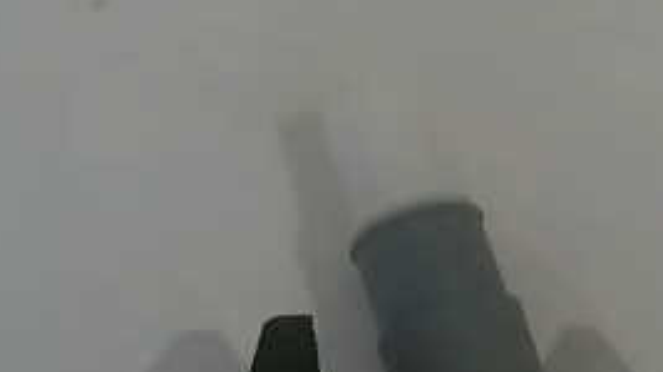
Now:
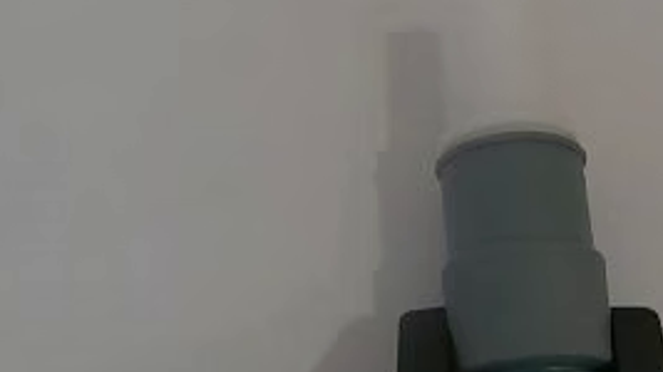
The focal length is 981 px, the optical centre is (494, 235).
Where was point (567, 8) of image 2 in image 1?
[567, 88]
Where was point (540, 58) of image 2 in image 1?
[540, 130]
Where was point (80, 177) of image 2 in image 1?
[115, 205]
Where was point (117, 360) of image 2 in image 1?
out of view
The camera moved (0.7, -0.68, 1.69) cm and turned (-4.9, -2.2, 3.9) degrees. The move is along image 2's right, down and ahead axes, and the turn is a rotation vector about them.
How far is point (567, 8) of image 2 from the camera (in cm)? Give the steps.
Match in image 1: (567, 88)
Lens distortion: small
With the camera's turn undone = (567, 88) rotated by (4.9, 2.2, -3.9) degrees = (593, -6)
Disparity in x = 593 - 567 = 26 px
Pixels from centre = 593 - 494 = 99 px
Depth = (focal length * move right - pixels from centre * move ahead) / disparity = (981 * 0.7 - 99 * 1.69) / 26 = (686.7 - 167.31) / 26 = 519.39 / 26 = 20.0 cm
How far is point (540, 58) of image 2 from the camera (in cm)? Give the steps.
Match in image 1: (540, 130)
Lens distortion: small
With the camera's turn undone = (540, 130) rotated by (4.9, 2.2, -3.9) degrees = (568, 40)
Disparity in x = 568 - 540 = 28 px
Pixels from centre = 568 - 494 = 74 px
Depth = (focal length * move right - pixels from centre * move ahead) / disparity = (981 * 0.7 - 74 * 1.69) / 28 = (686.7 - 125.06) / 28 = 561.64 / 28 = 20.1 cm
